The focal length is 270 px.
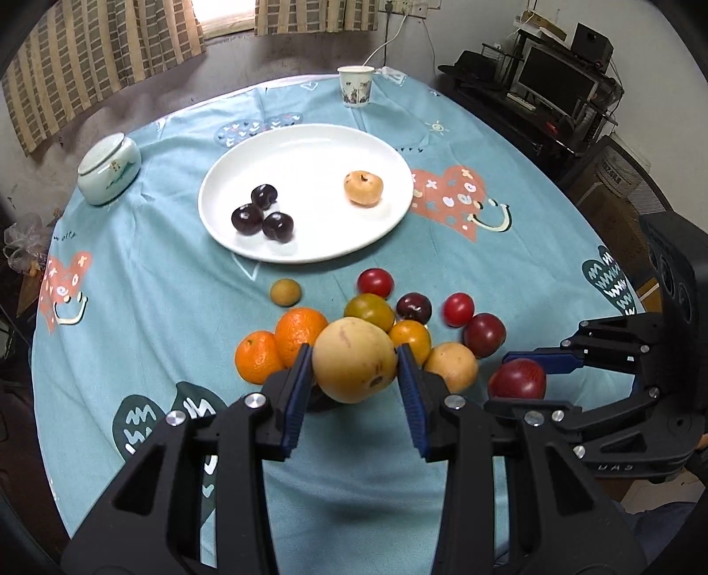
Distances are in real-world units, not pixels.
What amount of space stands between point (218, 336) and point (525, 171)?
0.517 metres

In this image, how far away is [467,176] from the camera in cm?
36.1

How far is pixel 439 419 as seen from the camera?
7.2cm

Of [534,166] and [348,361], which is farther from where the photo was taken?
[534,166]

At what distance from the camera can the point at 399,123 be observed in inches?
16.89

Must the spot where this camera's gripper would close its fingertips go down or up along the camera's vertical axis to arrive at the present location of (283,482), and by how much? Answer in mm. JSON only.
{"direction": "down", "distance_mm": 121}

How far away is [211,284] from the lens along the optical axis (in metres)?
0.249

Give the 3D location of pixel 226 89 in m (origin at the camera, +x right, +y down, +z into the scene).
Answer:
(-0.507, -0.765, 0.796)

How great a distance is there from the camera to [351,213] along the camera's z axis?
0.988 ft

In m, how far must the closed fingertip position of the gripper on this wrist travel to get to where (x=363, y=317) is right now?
0.084

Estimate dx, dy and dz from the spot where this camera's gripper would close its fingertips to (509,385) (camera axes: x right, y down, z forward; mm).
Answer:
(93, 28, 3)

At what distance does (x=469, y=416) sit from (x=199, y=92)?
1.215 meters

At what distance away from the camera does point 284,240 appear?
0.898ft

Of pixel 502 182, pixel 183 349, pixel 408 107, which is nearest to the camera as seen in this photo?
pixel 183 349

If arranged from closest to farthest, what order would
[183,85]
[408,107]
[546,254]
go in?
1. [546,254]
2. [408,107]
3. [183,85]

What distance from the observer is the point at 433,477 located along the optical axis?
0.169 m

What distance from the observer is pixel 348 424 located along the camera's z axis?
0.635ft

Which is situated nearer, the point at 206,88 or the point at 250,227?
the point at 250,227

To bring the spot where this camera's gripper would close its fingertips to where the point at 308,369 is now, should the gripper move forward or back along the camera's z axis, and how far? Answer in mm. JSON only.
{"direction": "back", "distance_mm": 29}

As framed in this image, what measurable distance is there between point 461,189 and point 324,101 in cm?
34.0

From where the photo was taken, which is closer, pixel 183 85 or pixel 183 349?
pixel 183 349

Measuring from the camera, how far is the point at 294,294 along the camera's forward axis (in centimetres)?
23.9

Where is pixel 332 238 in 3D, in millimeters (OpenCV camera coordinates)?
(-22, -45, 281)

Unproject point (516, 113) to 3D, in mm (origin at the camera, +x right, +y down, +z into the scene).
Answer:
(642, -666, 783)

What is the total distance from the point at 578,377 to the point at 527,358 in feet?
0.526

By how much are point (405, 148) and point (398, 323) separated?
301 millimetres

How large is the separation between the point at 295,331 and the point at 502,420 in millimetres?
137
